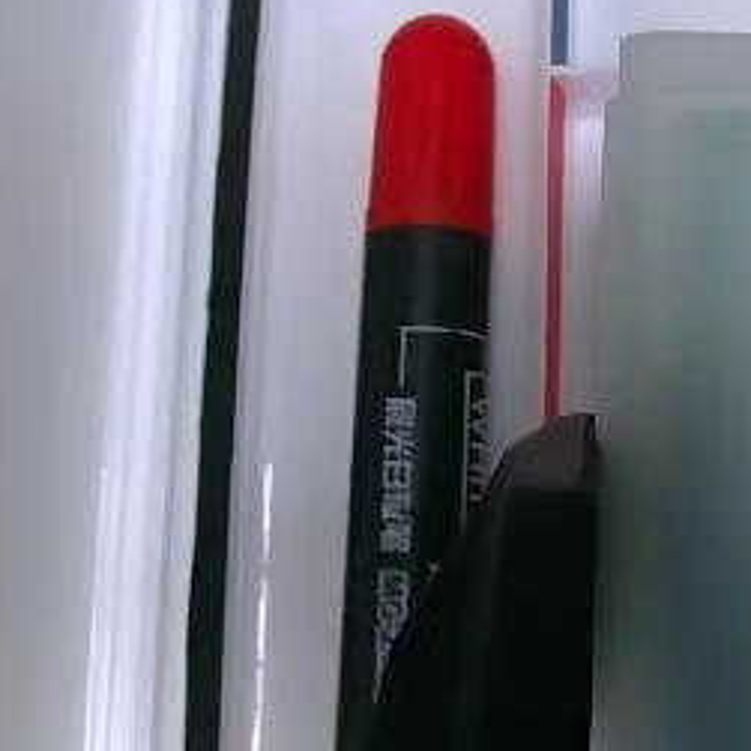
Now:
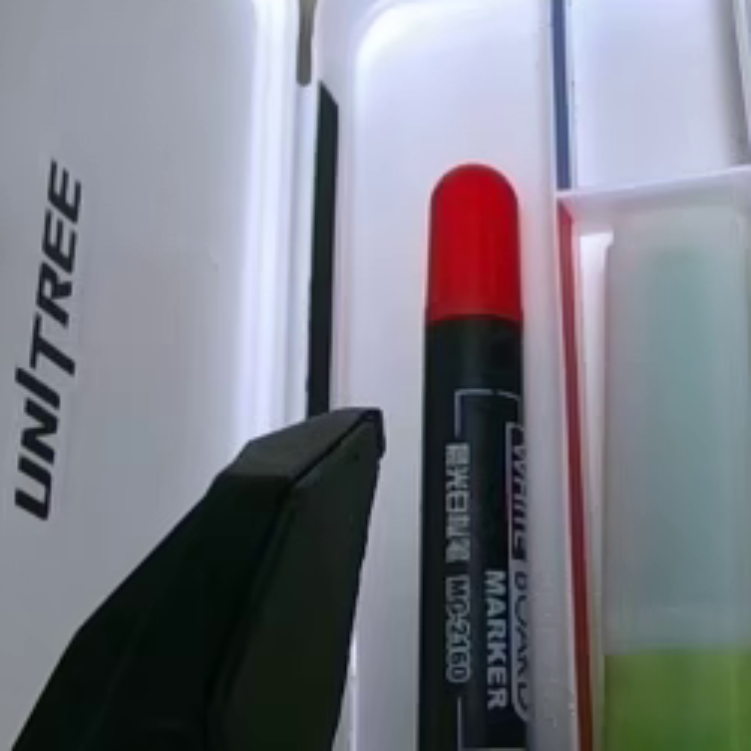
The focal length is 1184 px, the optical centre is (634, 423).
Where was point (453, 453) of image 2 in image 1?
[394, 409]
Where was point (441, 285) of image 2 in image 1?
[388, 183]
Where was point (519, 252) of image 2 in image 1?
[493, 142]
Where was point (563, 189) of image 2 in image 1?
[558, 63]
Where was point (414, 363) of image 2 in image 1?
[351, 279]
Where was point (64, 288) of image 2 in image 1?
out of view
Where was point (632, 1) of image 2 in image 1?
out of view
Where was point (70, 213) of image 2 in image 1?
out of view
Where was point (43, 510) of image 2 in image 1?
out of view
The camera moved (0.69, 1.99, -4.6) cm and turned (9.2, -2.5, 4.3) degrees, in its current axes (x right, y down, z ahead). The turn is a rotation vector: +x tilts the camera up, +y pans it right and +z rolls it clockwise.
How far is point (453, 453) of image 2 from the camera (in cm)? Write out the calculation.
Match in image 1: (394, 409)
Lens distortion: small
Without the rotation = (394, 409) rotated by (-9.2, 2.5, -4.3) degrees = (452, 616)
Shift in y = 616 - 453 = 163 px
Pixels from centre = 616 - 423 = 193 px
Depth = (focal length * move down - pixels from centre * move ahead) / shift = (1184 * 1.99 - 193 * (-4.6)) / 163 = (2356.16 - (-887.8)) / 163 = 3243.96 / 163 = 19.9 cm
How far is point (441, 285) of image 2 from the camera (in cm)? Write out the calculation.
Match in image 1: (388, 183)
Lens distortion: small
Without the rotation = (388, 183) rotated by (-9.2, 2.5, -4.3) degrees = (436, 394)
Shift in y = 394 - 285 = 109 px
Pixels from centre = 394 - 423 = -29 px
Depth = (focal length * move down - pixels from centre * move ahead) / shift = (1184 * 1.99 - (-29) * (-4.6)) / 109 = (2356.16 - 133.4) / 109 = 2222.76 / 109 = 20.4 cm
